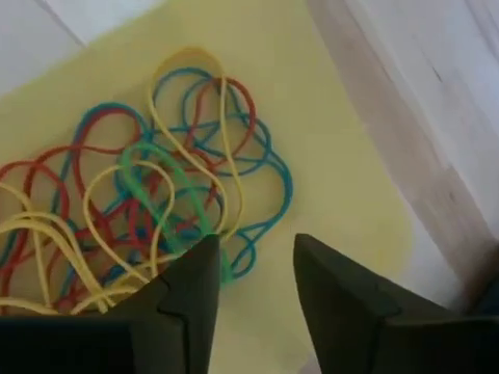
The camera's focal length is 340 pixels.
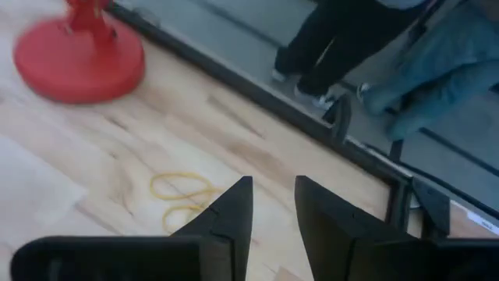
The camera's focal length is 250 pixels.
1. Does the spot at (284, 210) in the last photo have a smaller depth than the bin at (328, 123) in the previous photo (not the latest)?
no
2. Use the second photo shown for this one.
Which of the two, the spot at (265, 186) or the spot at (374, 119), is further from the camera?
the spot at (374, 119)
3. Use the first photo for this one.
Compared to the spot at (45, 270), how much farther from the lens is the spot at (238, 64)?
2.4 cm
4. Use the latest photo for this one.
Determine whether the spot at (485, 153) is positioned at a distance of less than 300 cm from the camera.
yes
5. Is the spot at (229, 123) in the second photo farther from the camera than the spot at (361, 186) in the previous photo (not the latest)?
yes
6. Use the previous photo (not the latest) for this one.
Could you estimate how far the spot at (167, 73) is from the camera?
16.0 cm
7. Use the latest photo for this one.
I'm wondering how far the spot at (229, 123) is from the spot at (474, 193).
193.5 cm
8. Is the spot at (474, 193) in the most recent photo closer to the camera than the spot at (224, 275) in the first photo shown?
no
